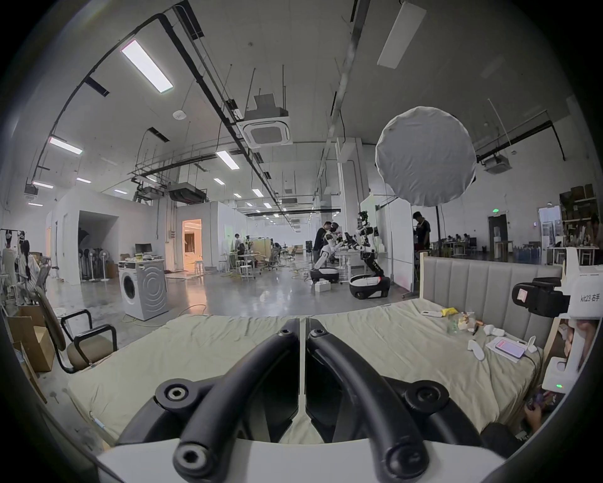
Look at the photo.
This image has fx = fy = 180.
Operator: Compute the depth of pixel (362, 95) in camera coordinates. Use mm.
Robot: ~3823 mm
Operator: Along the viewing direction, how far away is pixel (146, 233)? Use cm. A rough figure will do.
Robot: ~562 cm
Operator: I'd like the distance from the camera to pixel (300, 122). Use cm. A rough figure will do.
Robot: ~528 cm
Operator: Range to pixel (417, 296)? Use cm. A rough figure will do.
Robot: ~255 cm
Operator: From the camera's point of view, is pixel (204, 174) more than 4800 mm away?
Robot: yes
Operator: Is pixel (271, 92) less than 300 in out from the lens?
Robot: yes
